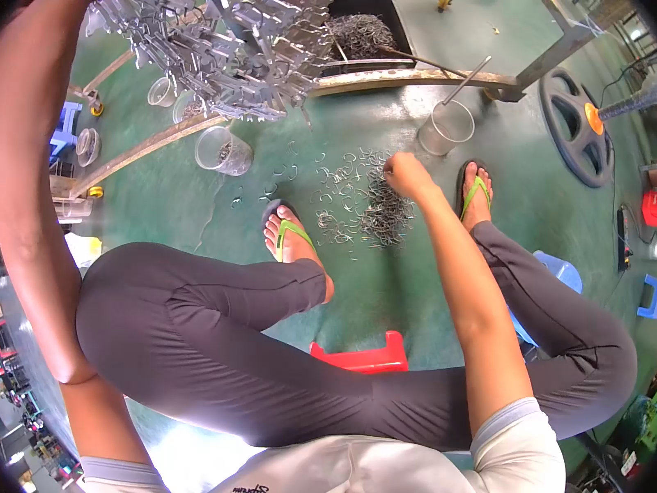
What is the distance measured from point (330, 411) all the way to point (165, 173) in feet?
2.553

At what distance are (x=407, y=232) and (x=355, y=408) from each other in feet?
1.393

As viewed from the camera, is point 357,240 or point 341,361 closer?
point 341,361

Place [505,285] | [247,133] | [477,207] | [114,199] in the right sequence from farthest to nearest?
[114,199]
[247,133]
[477,207]
[505,285]

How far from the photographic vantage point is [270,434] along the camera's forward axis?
0.264 metres

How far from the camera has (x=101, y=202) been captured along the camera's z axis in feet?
2.292

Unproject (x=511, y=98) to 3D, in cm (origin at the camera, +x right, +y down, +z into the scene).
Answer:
(47.9, -38.3, 43.9)

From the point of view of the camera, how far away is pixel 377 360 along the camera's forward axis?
0.533 metres

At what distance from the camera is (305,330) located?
655 mm

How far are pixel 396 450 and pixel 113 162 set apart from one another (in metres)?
0.886

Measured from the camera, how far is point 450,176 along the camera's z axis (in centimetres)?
58.8

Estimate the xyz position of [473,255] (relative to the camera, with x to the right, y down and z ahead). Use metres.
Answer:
(0.214, 0.013, 0.330)

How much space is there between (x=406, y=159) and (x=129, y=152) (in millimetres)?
695

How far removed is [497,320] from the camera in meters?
0.258

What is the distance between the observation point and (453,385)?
1.025 feet

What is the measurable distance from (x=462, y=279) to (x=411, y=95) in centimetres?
52.7

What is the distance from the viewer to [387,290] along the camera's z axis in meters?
0.627

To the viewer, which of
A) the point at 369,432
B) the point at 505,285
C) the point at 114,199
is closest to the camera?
the point at 369,432

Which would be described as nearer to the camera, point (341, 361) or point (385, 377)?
point (385, 377)

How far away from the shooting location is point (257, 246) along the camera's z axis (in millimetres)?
636

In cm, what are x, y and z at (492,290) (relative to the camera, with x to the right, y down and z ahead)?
(21.9, 5.9, 28.3)

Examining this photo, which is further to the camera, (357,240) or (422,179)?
(357,240)

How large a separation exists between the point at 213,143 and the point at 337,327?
1.979 ft
